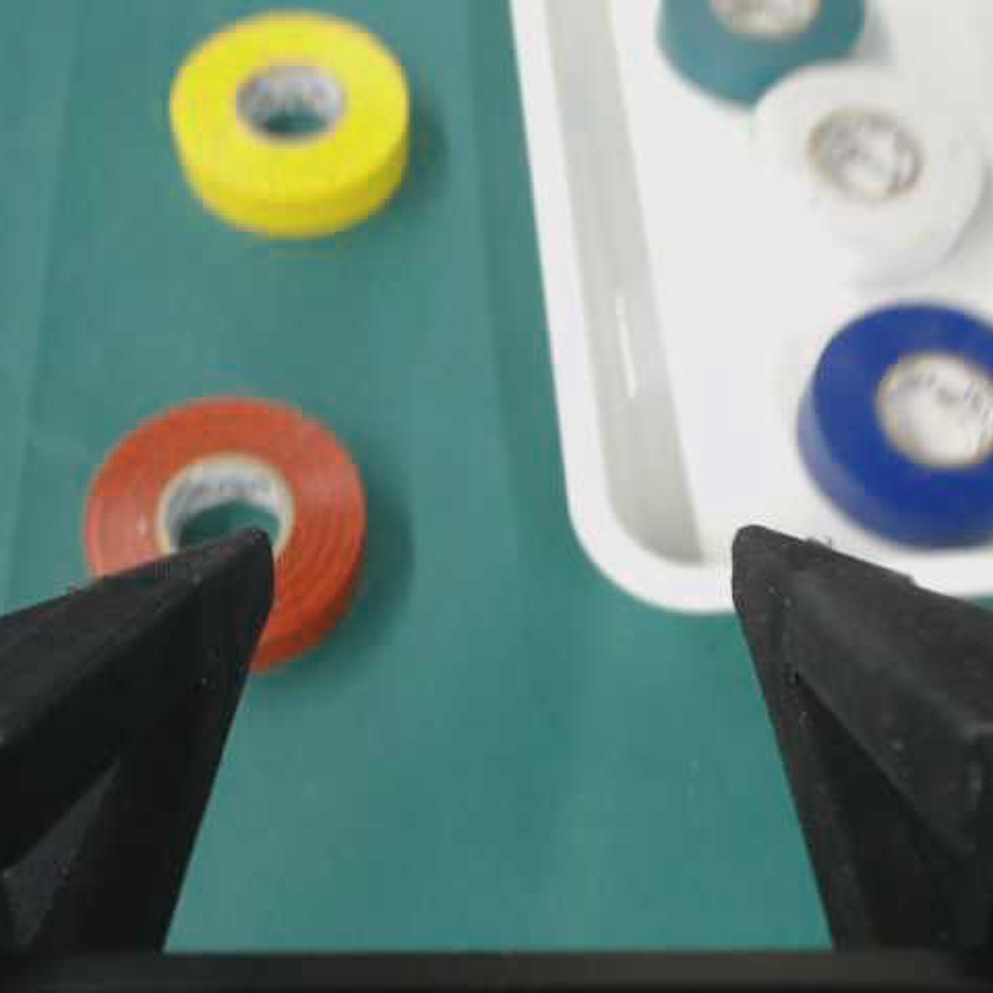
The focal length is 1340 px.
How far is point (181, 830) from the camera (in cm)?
12.8
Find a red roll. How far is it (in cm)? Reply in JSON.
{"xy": [209, 454], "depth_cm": 35.9}
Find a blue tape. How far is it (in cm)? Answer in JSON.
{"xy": [913, 501], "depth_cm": 36.6}
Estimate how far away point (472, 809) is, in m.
0.338
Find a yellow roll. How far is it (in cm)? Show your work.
Position in the image: (274, 71)
Opposite edges: (172, 125), (408, 125)
Apparent size = 408 - 172 = 236 px
True size: about 7.2 cm
Distance from the camera = focal length * true size / apparent size = 1340 * 7.2 / 236 = 40.9 cm
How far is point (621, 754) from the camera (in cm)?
34.8
